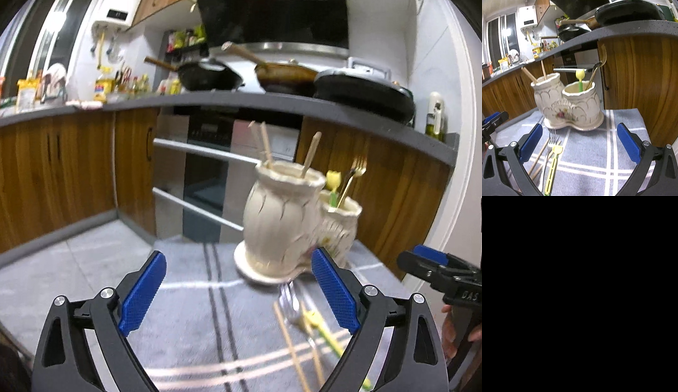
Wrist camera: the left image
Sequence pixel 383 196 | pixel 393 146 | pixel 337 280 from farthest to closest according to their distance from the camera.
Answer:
pixel 383 196, pixel 393 146, pixel 337 280

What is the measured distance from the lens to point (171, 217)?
0.813m

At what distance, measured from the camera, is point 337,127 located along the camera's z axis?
16.35 inches

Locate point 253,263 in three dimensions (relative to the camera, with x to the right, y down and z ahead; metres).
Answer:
(0.016, 0.088, 0.243)

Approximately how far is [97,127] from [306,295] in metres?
1.220

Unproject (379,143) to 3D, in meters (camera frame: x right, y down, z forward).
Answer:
(0.333, -0.127, 0.369)

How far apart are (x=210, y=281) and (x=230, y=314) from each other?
56 millimetres

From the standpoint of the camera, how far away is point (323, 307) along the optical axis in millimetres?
214

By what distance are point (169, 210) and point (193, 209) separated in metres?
0.205

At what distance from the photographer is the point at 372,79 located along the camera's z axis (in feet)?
0.974

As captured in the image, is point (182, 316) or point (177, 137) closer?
point (182, 316)

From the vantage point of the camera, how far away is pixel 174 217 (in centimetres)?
80.3

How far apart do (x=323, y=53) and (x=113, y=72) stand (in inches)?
58.39

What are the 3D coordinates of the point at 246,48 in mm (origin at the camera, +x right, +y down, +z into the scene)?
(37, -900, 936)

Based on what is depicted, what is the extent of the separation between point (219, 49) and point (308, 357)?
4.784 ft

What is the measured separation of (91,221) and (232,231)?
99.3cm

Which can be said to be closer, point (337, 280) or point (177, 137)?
point (337, 280)

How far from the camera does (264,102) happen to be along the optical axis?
1.519 feet

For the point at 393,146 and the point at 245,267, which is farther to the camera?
the point at 393,146

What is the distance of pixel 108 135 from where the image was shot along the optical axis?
0.923m

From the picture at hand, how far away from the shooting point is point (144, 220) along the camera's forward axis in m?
0.948

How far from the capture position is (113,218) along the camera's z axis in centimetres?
112.5

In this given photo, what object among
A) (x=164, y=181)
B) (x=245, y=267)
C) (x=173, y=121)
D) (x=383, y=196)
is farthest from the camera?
(x=164, y=181)
